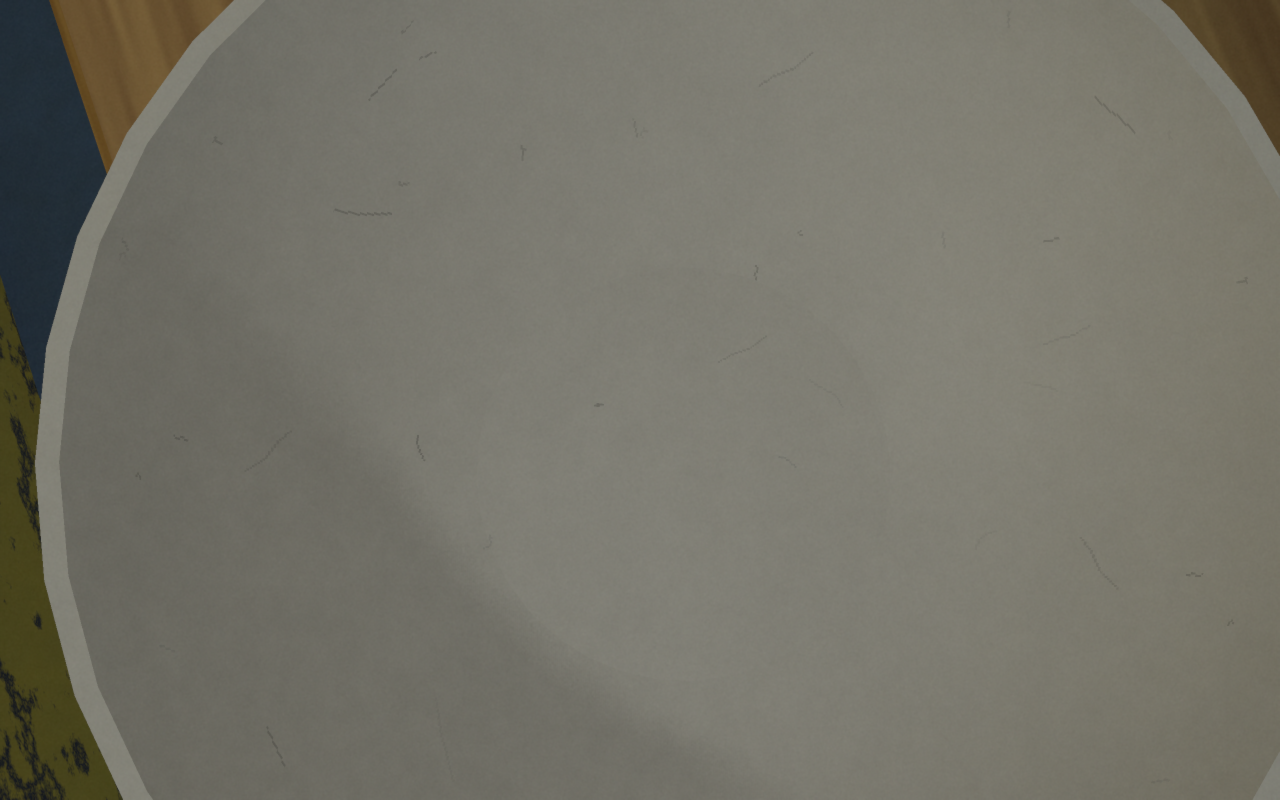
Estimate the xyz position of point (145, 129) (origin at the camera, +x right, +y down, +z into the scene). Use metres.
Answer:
(-0.064, -0.035, 0.190)

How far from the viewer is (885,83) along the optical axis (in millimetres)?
230

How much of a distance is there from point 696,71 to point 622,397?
0.054 m

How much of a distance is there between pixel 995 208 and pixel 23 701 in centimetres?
78.7

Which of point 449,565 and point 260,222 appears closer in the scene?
point 260,222

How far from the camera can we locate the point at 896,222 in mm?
240

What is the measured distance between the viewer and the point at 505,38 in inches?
8.82

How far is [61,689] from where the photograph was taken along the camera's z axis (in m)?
0.929

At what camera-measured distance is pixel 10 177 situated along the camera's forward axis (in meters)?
1.106

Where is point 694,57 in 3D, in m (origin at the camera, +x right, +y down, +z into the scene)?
(0.009, -0.054, 0.232)

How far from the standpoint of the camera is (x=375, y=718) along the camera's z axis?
0.725ft

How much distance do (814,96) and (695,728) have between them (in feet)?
0.337

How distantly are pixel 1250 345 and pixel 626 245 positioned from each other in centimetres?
9.8

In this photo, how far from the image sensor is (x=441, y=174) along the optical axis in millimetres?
233

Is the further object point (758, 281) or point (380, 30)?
point (758, 281)

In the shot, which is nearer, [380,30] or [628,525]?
[380,30]

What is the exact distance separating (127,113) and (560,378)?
87 millimetres

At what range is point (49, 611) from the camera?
95.5 cm

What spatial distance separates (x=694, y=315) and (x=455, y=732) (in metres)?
0.077

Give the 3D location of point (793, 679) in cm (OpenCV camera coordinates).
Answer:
(2.5, 4.5, 23.7)

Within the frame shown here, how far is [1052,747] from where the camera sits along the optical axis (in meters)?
0.216
